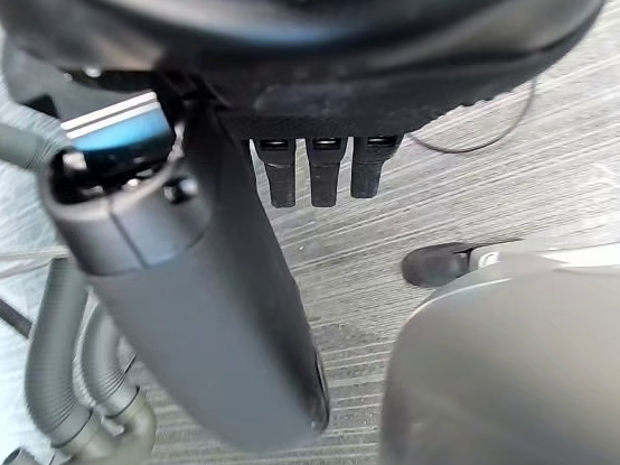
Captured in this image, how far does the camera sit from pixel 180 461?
2.584 feet

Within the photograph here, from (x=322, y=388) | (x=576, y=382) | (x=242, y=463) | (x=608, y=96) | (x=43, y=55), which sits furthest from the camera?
(x=242, y=463)

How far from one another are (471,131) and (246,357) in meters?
0.627

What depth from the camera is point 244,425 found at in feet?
0.235

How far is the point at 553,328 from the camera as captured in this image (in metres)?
0.125

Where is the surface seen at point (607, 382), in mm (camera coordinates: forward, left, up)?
(116, -101, -51)

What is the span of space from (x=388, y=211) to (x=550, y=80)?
325mm

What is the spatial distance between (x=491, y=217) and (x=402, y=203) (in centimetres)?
14.6

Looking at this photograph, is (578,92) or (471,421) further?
(578,92)

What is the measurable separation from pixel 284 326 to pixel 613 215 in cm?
64.4

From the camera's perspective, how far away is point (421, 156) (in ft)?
2.004

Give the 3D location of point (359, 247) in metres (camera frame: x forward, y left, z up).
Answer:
(0.647, -0.093, -0.028)

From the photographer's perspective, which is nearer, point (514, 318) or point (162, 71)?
point (162, 71)

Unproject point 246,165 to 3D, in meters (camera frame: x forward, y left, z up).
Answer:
(0.068, 0.013, 0.014)

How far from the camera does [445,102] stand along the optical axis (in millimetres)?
65

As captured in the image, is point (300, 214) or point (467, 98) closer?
point (467, 98)

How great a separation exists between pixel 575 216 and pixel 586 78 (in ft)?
0.706

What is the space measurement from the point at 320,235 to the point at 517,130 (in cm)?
38.2

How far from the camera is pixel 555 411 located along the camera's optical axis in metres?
0.117

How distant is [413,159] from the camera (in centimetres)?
61.5

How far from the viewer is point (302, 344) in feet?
0.255

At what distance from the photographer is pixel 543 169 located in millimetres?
549

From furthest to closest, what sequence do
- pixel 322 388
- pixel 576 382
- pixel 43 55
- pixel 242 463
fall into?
pixel 242 463, pixel 576 382, pixel 322 388, pixel 43 55
